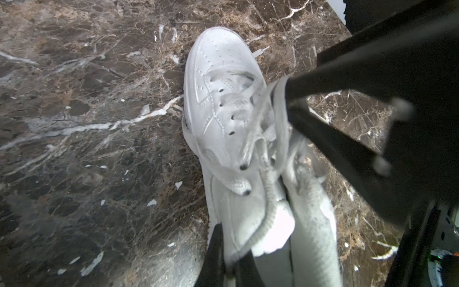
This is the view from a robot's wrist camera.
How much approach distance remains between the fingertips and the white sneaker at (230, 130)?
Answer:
~35 mm
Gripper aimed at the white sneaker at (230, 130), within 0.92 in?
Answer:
No
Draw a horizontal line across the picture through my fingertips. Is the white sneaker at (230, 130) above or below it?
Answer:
Above
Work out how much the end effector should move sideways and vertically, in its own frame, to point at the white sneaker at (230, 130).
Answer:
Right: 3 mm and up: 44 mm
